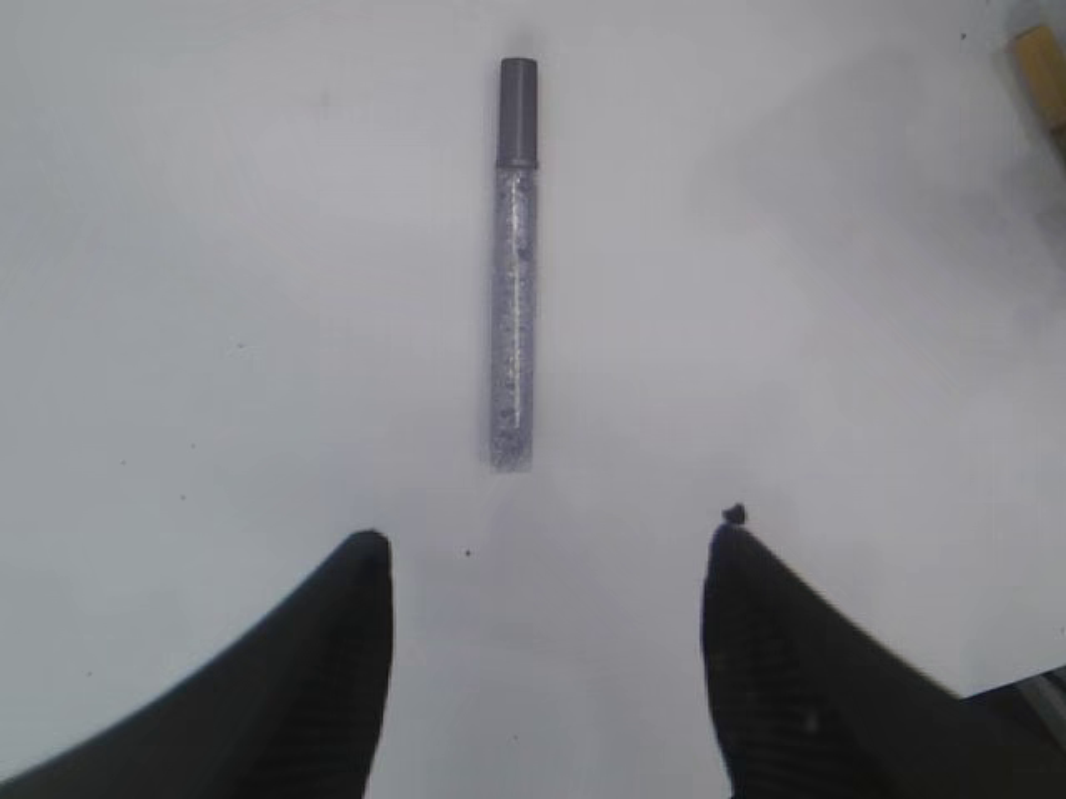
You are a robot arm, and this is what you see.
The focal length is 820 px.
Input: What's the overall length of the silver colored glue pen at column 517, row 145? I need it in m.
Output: The longest measurement of the silver colored glue pen at column 517, row 145 is around 0.128 m.
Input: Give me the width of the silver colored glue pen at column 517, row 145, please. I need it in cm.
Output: The silver colored glue pen at column 517, row 145 measures 1.3 cm across.
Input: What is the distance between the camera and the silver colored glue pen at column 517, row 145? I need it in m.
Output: The silver colored glue pen at column 517, row 145 sits 0.252 m from the camera.
